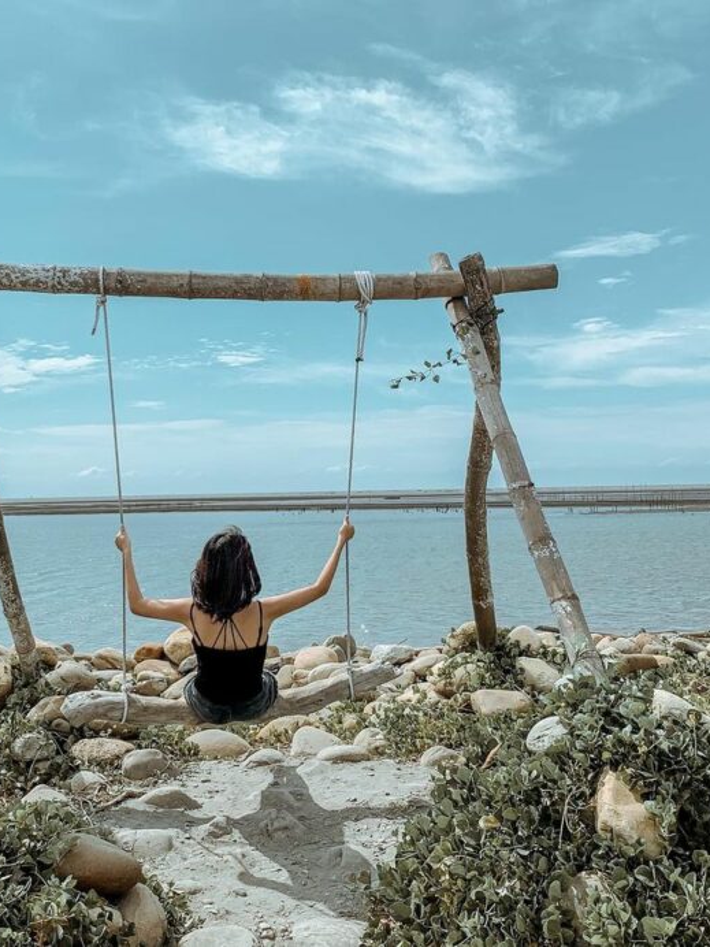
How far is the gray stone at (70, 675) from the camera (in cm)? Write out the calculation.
Endpoints: (45, 683), (94, 673)
Physical size ≈ 37.3 cm
Size in the image = sqrt((94 - 45)^2 + (683 - 673)^2) = 50 px
Focal length ≈ 870 px
Depth = focal length * physical size / size in the image = 870 * 37.3 / 50 = 649.0 cm
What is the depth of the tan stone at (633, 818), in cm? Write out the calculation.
Endpoints: (599, 781), (661, 853)
Physical size ≈ 34.8 cm
Size in the image = sqrt((661 - 599)^2 + (853 - 781)^2) = 95 px
Depth = focal length * physical size / size in the image = 870 * 34.8 / 95 = 318.7 cm
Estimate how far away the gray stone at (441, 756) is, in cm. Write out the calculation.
Endpoints: (419, 762), (460, 752)
Physical size ≈ 28.2 cm
Size in the image = sqrt((460 - 419)^2 + (762 - 752)^2) = 42 px
Depth = focal length * physical size / size in the image = 870 * 28.2 / 42 = 584.1 cm
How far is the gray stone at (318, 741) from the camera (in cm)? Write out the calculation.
Endpoints: (291, 741), (340, 741)
Physical size ≈ 36.5 cm
Size in the image = 340 - 291 = 49 px
Depth = focal length * physical size / size in the image = 870 * 36.5 / 49 = 648.1 cm
